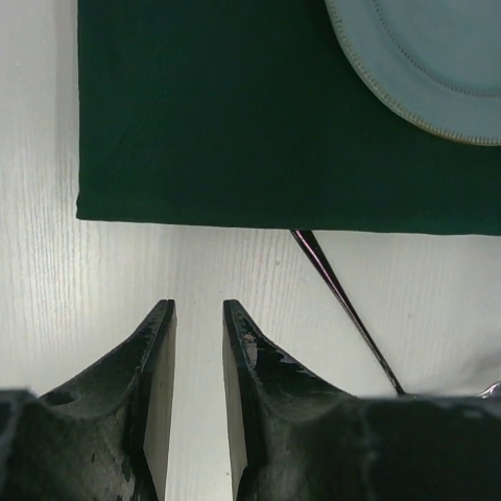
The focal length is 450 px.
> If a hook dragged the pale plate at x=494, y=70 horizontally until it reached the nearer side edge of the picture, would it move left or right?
Right
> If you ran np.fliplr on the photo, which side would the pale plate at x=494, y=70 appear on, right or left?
Left
